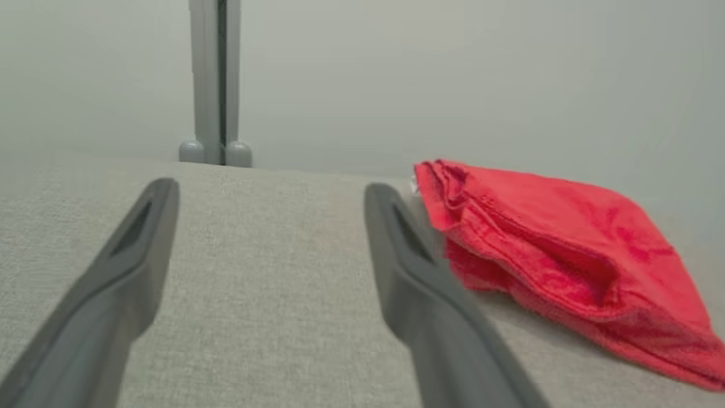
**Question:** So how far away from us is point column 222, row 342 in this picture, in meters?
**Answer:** approx. 0.222 m

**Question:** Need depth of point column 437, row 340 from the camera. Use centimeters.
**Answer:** approx. 7.6 cm

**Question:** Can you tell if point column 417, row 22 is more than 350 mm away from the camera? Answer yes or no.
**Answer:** yes

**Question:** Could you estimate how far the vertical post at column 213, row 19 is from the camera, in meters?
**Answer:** approx. 0.559 m

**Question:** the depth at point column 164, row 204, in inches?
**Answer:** approx. 3.5 in

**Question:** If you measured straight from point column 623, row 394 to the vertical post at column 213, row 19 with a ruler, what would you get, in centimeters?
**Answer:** approx. 54.3 cm

